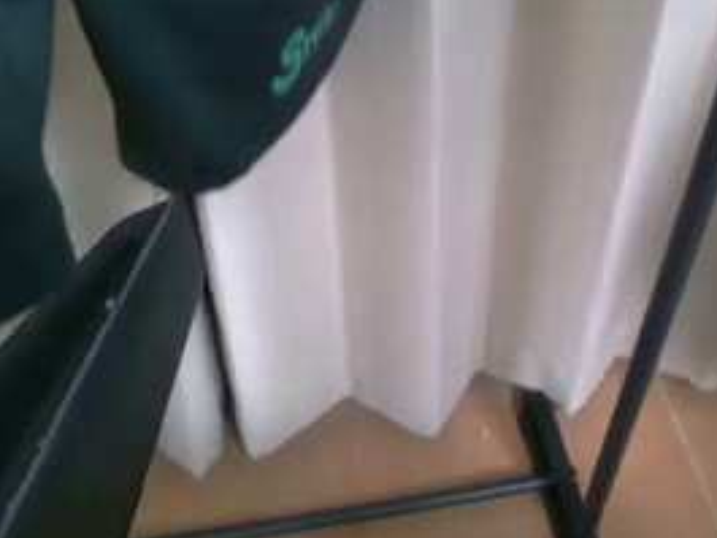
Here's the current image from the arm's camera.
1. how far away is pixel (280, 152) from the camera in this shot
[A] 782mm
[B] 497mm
[A]
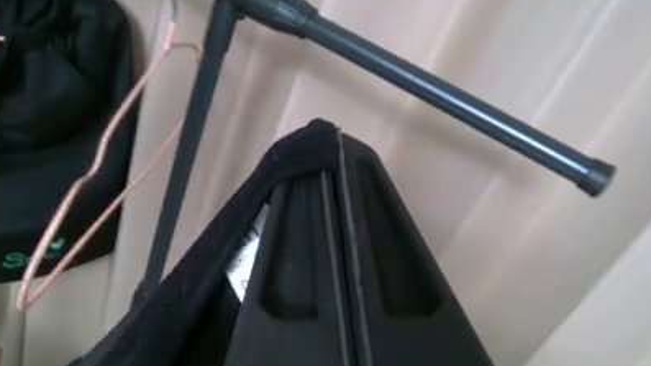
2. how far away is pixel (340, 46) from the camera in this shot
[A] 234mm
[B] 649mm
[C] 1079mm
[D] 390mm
[D]
